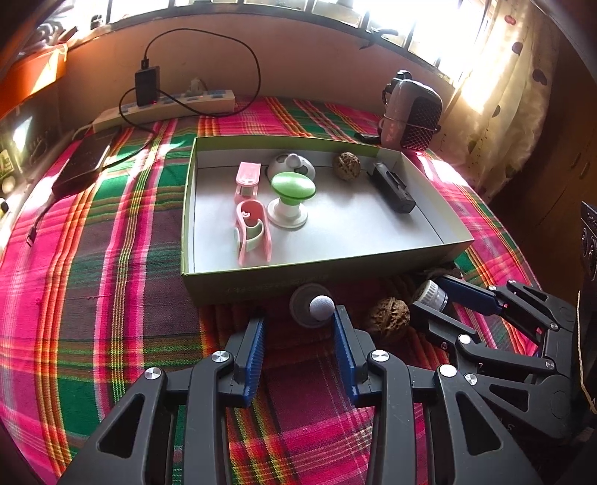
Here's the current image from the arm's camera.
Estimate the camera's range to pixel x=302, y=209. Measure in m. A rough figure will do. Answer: approximately 0.19 meters
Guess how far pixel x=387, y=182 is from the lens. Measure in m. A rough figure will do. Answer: approximately 0.22 meters
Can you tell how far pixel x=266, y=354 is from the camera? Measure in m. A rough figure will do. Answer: approximately 0.12 meters
